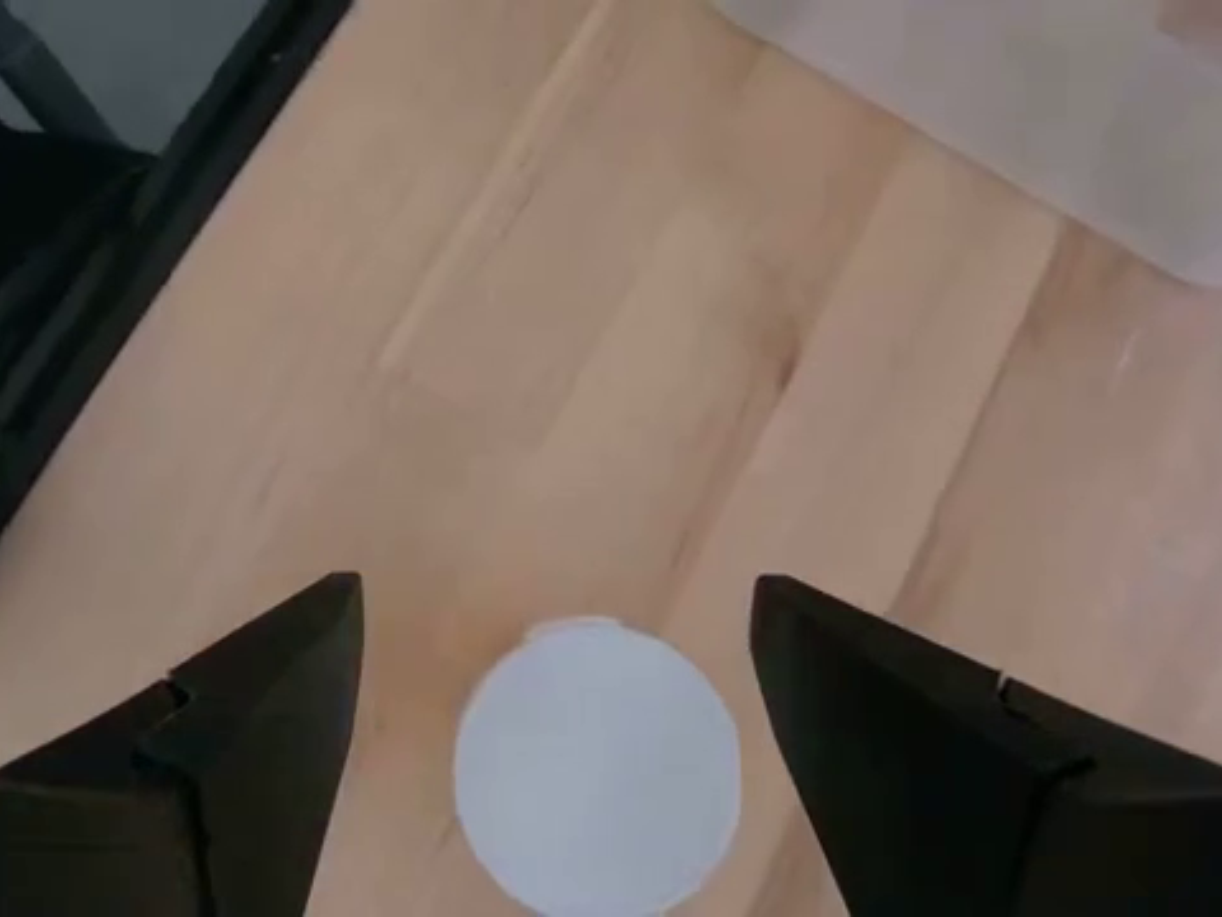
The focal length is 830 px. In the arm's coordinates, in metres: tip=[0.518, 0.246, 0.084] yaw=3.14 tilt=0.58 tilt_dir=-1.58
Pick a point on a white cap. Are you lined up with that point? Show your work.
White cap: at (599, 762)
Where the gripper would land: (558, 610)
Gap right in the picture ~ 0.006 m
Gap up in the picture ~ -0.023 m
Picture right, in the arm's axes = (cos(yaw), sin(yaw)) = (cos(3.14), sin(3.14)) = (-1.000, 0.002)
Picture up, in the arm's axes = (-sin(yaw), cos(yaw)) = (-0.002, -1.000)
Move = gap right * picture right + gap up * picture up = 0.006 * (-1.000, 0.002) + (-0.023) * (-0.002, -1.000) = (-0.006, 0.023) m
Goal = tip + move = (0.518, 0.246) + (-0.006, 0.023) = (0.512, 0.269) m
Length of the move = sqrt((-0.006)**2 + 0.023**2) = 0.024 m
Lined up (within 0.02 m)? 0.024 >= 0.02, so no
